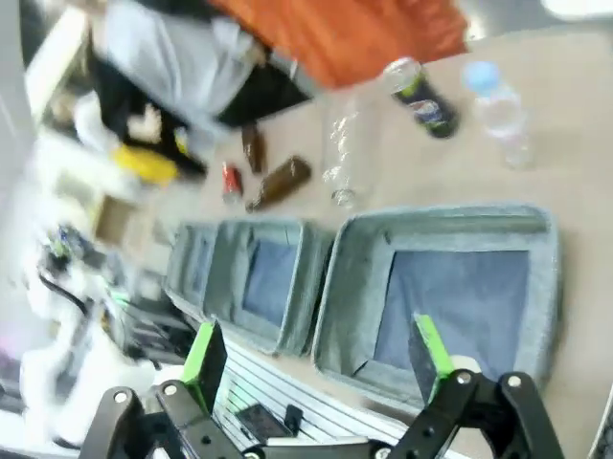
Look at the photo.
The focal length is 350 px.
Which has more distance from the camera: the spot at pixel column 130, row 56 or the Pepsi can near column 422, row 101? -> The spot at pixel column 130, row 56.
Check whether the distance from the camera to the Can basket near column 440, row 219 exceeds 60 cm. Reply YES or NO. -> NO.
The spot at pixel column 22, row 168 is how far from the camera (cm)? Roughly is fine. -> About 402 cm.
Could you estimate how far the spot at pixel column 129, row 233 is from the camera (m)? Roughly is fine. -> About 2.38 m.
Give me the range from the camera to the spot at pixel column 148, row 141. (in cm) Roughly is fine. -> About 118 cm.
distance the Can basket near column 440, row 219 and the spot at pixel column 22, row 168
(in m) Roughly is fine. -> About 5.91 m.
